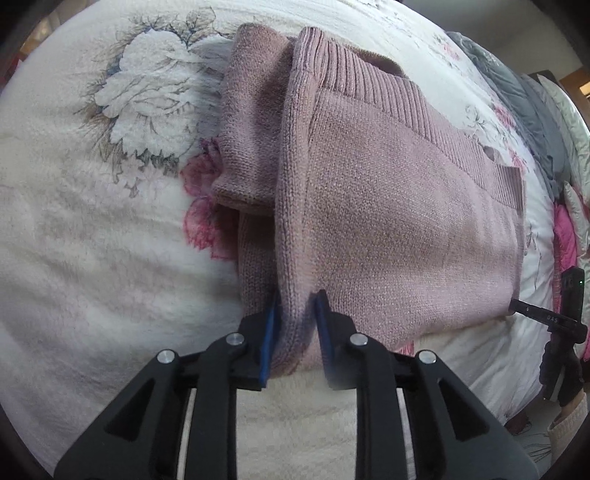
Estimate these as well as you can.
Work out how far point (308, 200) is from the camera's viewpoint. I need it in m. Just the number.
0.120

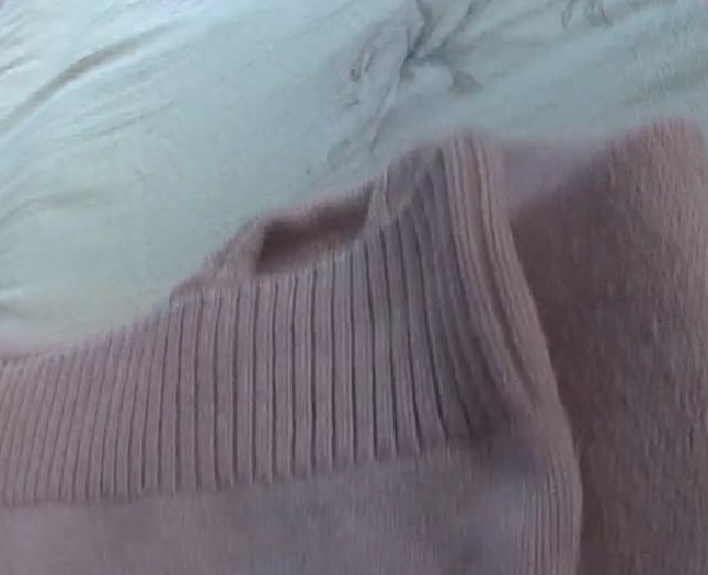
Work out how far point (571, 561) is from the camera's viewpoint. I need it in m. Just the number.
0.138

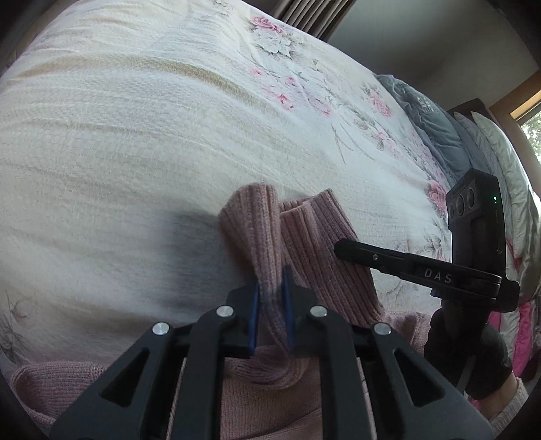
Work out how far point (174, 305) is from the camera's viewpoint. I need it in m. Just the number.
0.106

